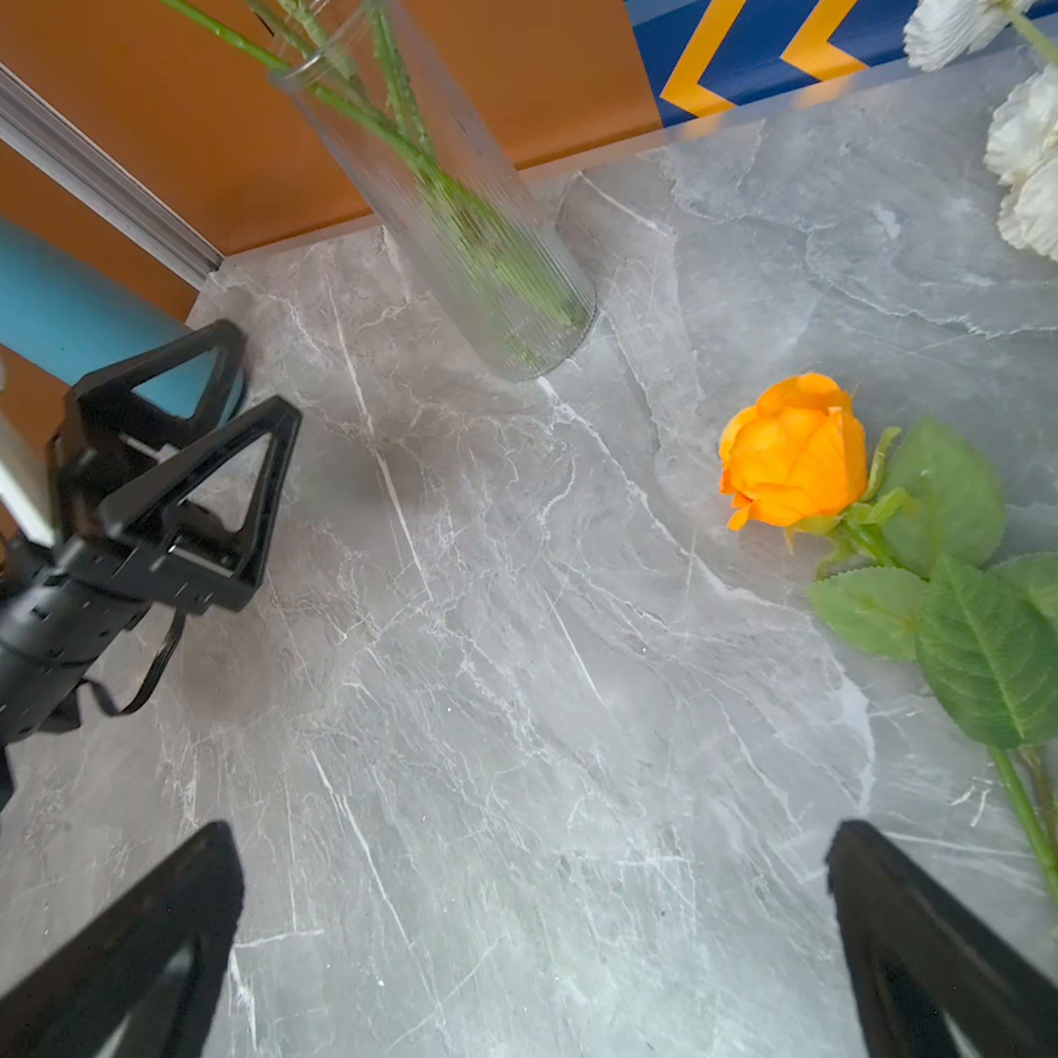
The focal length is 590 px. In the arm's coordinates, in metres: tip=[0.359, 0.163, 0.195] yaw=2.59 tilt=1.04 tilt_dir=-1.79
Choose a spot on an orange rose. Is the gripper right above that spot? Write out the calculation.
Orange rose: pixel (793, 446)
Spot straight below the gripper: (750, 845)
Error right in the picture ≈ 0.049 m
Error up in the picture ≈ 0.134 m
Picture right, in the arm's axes = (cos(yaw), sin(yaw)) = (cos(2.59), sin(2.59)) = (-0.852, 0.524)
Picture up, in the arm's axes = (-sin(yaw), cos(yaw)) = (-0.524, -0.852)
Move = error right × picture right + error up × picture up = 0.049 × (-0.852, 0.524) + 0.134 × (-0.524, -0.852) = (-0.112, -0.088) m
Target = tip + move = (0.359, 0.163) + (-0.112, -0.088) = (0.247, 0.075) m
Length of the move = √((-0.112)² + (-0.088)²) = 0.142 m
Lined up (within 0.02 m)? 0.142 ≥ 0.02, so no
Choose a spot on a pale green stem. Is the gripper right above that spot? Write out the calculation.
Pale green stem: pixel (1057, 875)
Spot straight below the gripper: (750, 845)
Error right in the picture ≈ 0.094 m
Error up in the picture ≈ -0.008 m
Picture right, in the arm's axes = (cos(yaw), sin(yaw)) = (cos(2.59), sin(2.59)) = (-0.852, 0.524)
Picture up, in the arm's axes = (-sin(yaw), cos(yaw)) = (-0.524, -0.852)
Move = error right × picture right + error up × picture up = 0.094 × (-0.852, 0.524) + (-0.008) × (-0.524, -0.852) = (-0.076, 0.056) m
Target = tip + move = (0.359, 0.163) + (-0.076, 0.056) = (0.283, 0.219) m
Length of the move = √((-0.076)² + 0.056²) = 0.094 m
Lined up (within 0.02 m)? 0.094 ≥ 0.02, so no
